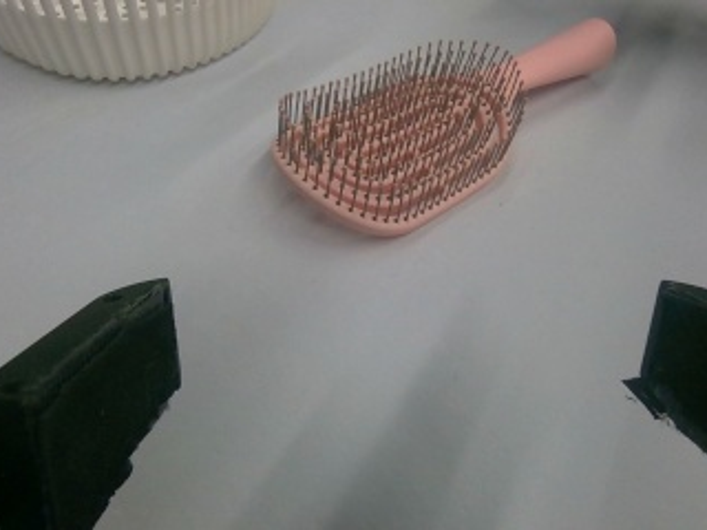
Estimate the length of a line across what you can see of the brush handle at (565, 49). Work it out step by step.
Physical size ≈ 2.5 cm
Edges: (559, 33), (576, 76)
Size in pixels = √((576 − 559)² + (76 − 33)²) = 46 px
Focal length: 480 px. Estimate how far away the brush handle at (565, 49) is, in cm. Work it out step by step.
Distance from the camera = focal length × physical size ÷ size in pixels = 480 × 2.5 ÷ 46 = 26.1 cm
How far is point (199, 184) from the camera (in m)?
0.198
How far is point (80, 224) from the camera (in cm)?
17.7
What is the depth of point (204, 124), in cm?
22.0
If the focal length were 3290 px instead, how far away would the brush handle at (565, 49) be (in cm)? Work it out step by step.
Distance from the camera = focal length × physical size ÷ size in pixels = 3290 × 2.5 ÷ 46 = 178.8 cm
